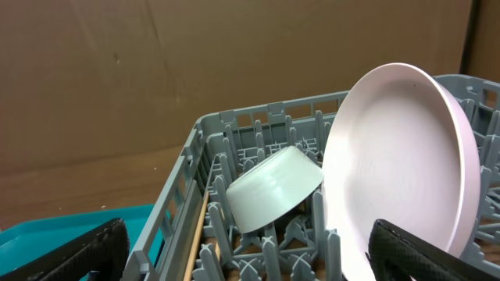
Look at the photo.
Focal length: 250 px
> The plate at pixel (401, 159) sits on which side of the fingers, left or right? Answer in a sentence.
It's right for the plate at pixel (401, 159).
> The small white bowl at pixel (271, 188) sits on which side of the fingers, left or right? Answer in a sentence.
It's right for the small white bowl at pixel (271, 188).
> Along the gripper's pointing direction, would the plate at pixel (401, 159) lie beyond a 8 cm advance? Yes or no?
Yes
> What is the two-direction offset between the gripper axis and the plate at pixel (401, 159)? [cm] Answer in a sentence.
To center the plate at pixel (401, 159) on the tool axis, the gripper moves 12.8 cm to the right and 3.2 cm down.
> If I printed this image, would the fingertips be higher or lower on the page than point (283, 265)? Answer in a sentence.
In the image, the fingertips appear higher than point (283, 265).
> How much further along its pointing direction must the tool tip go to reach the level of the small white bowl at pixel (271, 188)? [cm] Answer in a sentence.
I'd say 12.6 cm.
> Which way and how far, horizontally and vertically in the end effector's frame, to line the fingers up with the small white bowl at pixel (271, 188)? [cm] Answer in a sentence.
To line the gripper up with the small white bowl at pixel (271, 188) in its own frame, it should move 2.1 cm to the right and 7.0 cm down.
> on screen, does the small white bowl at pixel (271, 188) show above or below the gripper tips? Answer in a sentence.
In the image, the small white bowl at pixel (271, 188) is above the gripper tips.
